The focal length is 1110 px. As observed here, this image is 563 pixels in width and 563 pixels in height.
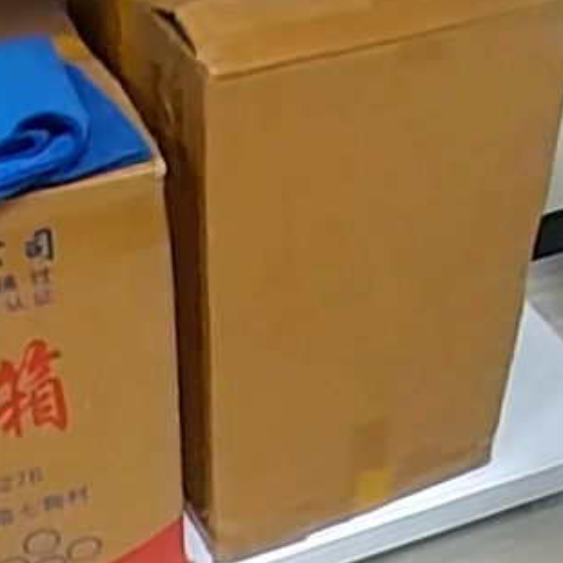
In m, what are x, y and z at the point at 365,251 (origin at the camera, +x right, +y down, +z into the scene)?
(0.069, -0.024, 0.913)

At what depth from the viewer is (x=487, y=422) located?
3.632 feet

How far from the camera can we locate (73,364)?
839 millimetres

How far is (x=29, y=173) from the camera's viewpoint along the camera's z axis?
0.721m

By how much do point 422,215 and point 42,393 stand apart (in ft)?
1.104

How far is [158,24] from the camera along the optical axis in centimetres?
80.0

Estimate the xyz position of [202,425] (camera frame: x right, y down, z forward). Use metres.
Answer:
(-0.069, 0.127, 0.967)

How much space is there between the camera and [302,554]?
110.6 centimetres

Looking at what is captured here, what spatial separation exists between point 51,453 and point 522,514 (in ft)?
2.131

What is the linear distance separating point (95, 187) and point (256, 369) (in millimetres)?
263

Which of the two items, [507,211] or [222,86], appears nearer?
[222,86]

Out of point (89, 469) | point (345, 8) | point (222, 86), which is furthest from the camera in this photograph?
point (89, 469)

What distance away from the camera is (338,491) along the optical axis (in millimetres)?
1084

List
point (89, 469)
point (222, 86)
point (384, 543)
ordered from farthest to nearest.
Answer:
point (384, 543) > point (89, 469) > point (222, 86)

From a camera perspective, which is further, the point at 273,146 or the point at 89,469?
the point at 89,469

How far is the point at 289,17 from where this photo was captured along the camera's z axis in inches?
31.51

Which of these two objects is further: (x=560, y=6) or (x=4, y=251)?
(x=560, y=6)

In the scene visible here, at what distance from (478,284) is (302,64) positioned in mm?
311

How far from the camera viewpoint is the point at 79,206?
0.749 meters

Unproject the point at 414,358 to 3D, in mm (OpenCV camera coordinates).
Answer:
(122, 71, 1017)

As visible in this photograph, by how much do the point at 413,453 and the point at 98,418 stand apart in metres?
0.358

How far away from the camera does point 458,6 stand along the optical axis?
0.827 meters

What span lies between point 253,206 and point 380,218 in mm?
123
